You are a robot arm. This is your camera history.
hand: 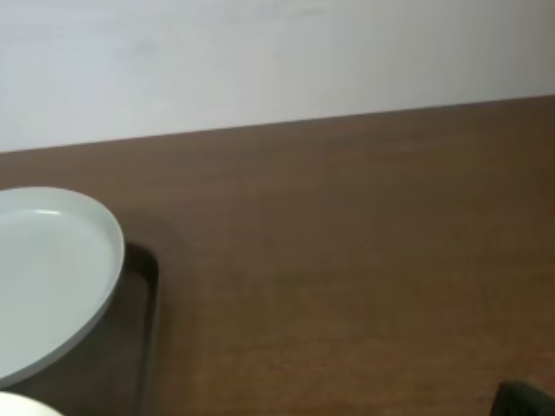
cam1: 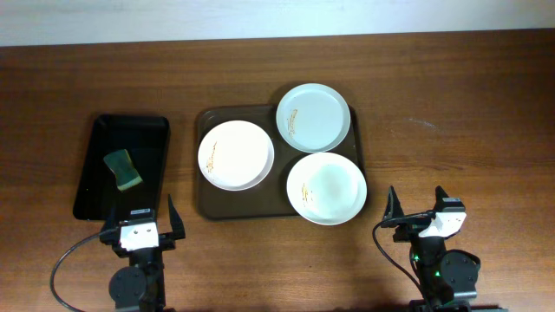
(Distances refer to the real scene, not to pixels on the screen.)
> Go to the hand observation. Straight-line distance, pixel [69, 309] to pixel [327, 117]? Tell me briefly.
About 36 centimeters apart.
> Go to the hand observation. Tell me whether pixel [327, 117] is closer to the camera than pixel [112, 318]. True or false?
False
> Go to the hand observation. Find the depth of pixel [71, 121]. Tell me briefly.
Roughly 60 centimeters from the viewpoint.
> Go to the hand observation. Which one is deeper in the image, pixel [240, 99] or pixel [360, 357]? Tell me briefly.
The more distant is pixel [240, 99].
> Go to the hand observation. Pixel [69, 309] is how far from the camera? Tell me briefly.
About 37 centimeters.
